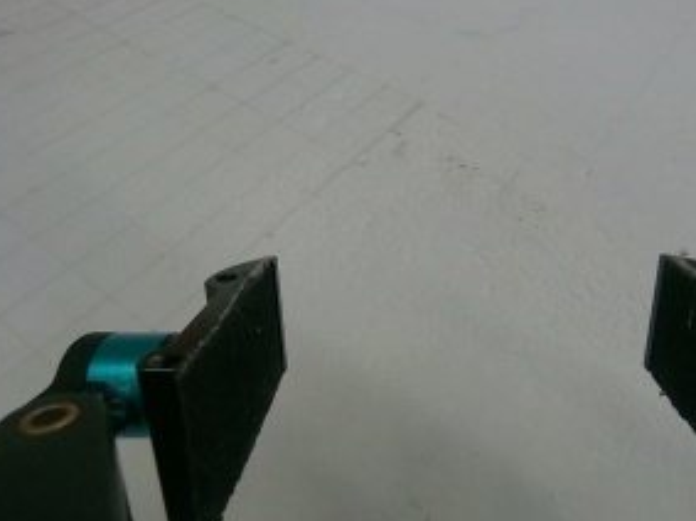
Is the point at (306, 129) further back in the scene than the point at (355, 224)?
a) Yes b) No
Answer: a
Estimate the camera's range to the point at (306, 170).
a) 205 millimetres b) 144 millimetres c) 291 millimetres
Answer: a
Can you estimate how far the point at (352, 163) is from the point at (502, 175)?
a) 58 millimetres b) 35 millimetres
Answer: a
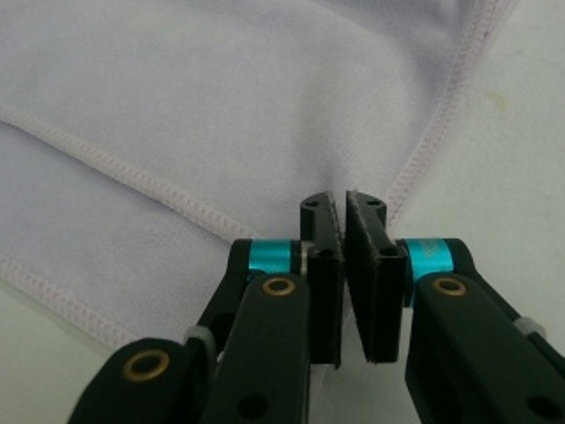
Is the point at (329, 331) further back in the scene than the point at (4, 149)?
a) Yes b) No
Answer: b
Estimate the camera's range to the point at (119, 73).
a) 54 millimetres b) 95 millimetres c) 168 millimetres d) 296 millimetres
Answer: c
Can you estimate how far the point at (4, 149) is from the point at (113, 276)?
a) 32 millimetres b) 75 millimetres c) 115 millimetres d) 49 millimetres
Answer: b
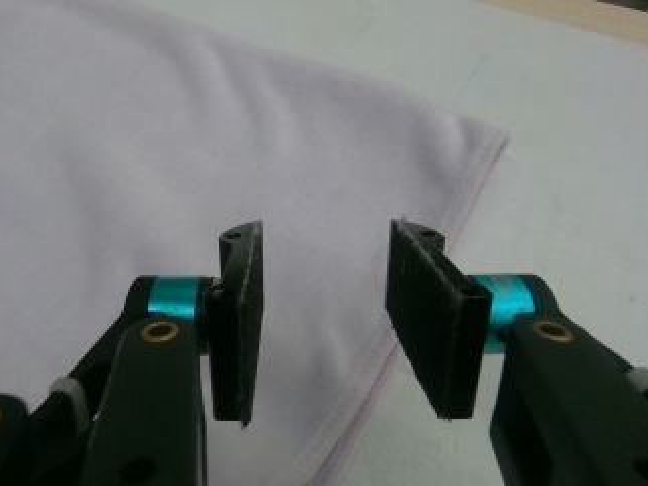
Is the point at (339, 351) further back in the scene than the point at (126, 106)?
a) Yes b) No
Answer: b
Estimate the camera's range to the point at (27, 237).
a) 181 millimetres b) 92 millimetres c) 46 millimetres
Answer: a
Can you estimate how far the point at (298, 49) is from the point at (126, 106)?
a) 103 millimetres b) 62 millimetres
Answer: a
